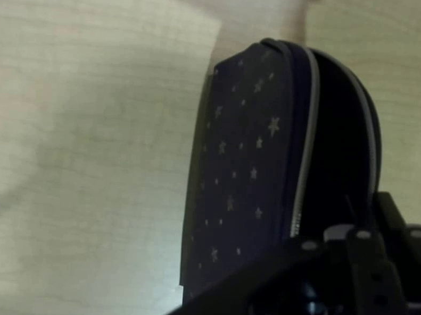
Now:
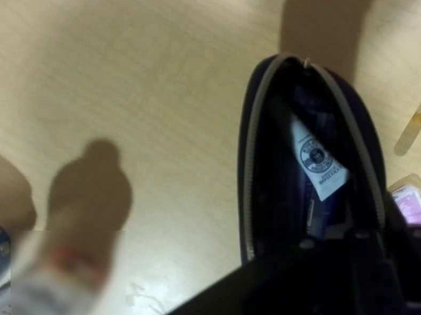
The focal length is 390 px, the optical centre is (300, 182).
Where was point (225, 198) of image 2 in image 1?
hidden
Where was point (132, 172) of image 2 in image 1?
hidden
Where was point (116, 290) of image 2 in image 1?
out of view
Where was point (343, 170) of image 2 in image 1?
moved
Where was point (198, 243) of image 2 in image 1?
out of view
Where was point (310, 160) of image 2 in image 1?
moved
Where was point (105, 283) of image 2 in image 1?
out of view
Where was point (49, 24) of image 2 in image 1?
[120, 166]
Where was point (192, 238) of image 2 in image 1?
out of view
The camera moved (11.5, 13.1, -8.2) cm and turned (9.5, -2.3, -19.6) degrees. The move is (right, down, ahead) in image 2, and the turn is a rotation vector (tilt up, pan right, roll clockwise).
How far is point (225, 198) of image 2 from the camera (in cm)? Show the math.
In image 1: hidden, so can't triangulate
Estimated depth ~ 39.2 cm
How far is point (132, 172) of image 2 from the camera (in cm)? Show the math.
In image 1: hidden, so can't triangulate
Estimated depth ~ 37.1 cm
